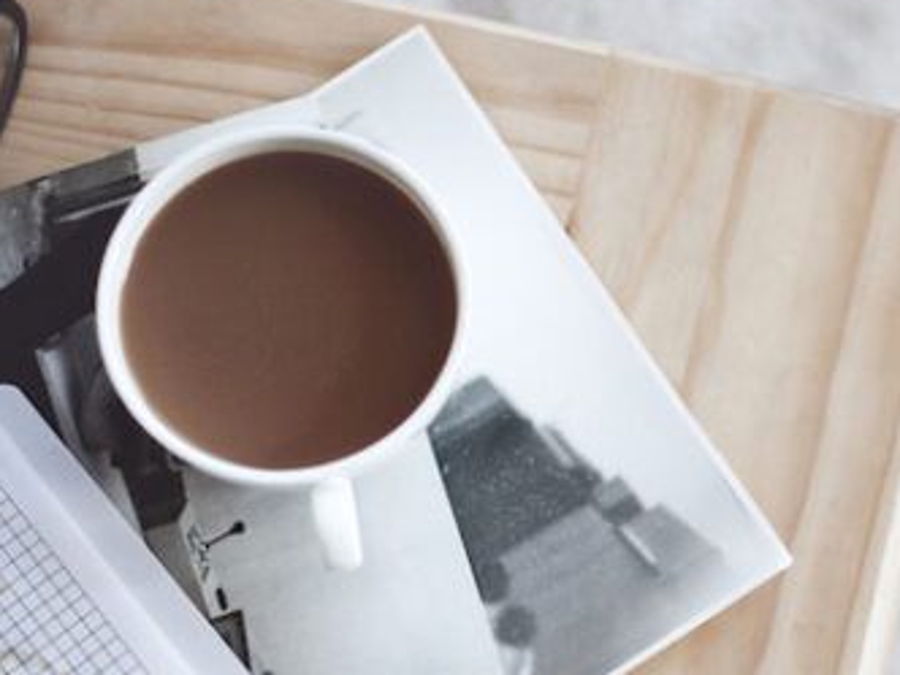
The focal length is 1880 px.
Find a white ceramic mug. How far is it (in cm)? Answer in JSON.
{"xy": [134, 397], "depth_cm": 43.8}
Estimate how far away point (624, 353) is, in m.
0.50
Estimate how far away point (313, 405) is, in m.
0.45
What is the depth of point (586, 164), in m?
0.50
